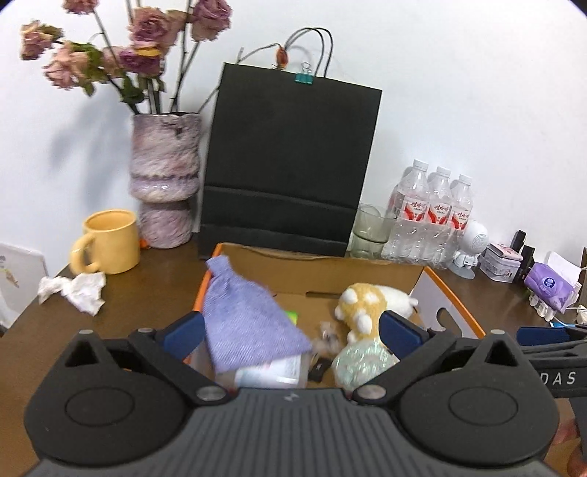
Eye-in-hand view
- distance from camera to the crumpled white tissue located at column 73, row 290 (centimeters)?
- 28.8 cm
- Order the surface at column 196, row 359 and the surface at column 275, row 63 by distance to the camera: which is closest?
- the surface at column 196, row 359
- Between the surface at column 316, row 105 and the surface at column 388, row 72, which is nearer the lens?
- the surface at column 316, row 105
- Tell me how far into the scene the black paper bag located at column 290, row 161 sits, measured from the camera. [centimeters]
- 41.1 cm
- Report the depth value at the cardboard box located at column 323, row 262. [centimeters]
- 39.1 cm
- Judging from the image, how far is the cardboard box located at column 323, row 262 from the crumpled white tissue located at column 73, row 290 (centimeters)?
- 36.3 cm
